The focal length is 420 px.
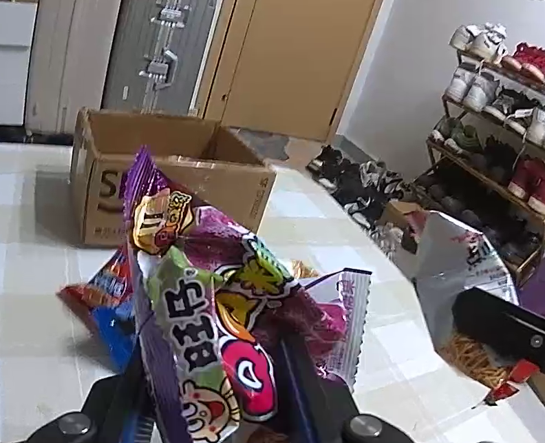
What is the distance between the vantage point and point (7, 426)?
236 millimetres

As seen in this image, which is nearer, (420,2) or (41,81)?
(41,81)

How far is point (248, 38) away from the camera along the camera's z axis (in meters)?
2.657

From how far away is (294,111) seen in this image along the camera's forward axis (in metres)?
3.127

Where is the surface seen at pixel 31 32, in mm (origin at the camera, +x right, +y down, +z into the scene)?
(-1005, -819, 1476)

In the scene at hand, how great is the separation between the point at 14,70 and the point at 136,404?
76.62 inches

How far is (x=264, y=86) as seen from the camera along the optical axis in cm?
290.5

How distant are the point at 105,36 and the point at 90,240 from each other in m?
1.560

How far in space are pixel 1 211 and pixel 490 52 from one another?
2.212m

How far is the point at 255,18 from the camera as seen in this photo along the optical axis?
2598 mm

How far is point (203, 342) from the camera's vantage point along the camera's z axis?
0.329 ft

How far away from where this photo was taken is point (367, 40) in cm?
308.7

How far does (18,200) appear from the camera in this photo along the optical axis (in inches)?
18.80

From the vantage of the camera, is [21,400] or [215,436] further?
[21,400]

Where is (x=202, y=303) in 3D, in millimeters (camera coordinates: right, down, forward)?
(-17, 21, 105)

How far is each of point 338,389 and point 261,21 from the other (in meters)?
2.882

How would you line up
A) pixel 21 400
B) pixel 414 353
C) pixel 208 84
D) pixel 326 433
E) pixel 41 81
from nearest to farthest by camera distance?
1. pixel 326 433
2. pixel 21 400
3. pixel 414 353
4. pixel 41 81
5. pixel 208 84

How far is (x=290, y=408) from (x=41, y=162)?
614mm

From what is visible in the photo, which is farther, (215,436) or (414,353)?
(414,353)

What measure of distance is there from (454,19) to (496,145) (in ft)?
3.740

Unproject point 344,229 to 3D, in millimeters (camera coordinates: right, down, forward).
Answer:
(120, 15, 703)

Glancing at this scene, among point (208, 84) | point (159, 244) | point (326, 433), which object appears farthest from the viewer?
point (208, 84)

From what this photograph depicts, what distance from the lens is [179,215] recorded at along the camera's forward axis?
4.82 inches
